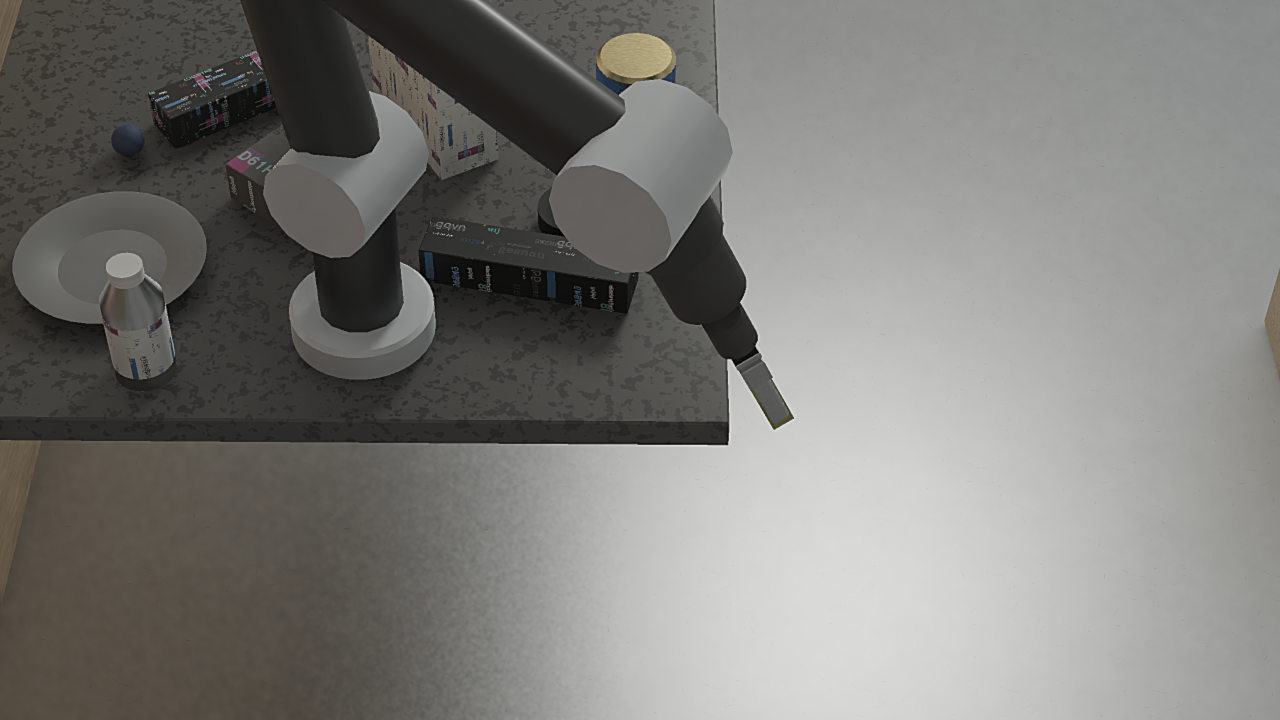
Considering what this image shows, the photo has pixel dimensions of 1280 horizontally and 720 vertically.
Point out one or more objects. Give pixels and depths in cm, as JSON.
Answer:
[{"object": "box", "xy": [520, 265], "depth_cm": 201.3}, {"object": "ball", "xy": [127, 140], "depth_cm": 214.5}]

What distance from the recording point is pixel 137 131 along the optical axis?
2.152 metres

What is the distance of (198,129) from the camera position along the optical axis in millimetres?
2176

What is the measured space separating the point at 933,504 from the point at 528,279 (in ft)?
3.297

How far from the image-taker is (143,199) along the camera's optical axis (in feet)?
6.896

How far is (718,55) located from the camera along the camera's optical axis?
11.458 ft

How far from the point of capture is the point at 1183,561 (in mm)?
2815

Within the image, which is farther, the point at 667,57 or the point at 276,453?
the point at 276,453

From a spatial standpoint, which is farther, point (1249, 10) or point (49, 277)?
point (1249, 10)

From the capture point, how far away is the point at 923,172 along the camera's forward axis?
10.860 ft

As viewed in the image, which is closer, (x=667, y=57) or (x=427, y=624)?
(x=667, y=57)

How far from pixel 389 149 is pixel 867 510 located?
1.183 m

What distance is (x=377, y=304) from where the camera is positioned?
6.373 feet

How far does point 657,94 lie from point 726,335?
19.7cm

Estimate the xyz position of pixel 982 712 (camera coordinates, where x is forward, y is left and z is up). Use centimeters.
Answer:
(265.6, -39.9, -41.1)

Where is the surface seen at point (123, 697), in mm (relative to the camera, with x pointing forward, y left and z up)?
(2659, 602, -394)

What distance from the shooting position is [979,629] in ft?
8.987

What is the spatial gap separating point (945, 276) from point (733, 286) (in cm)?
150.2
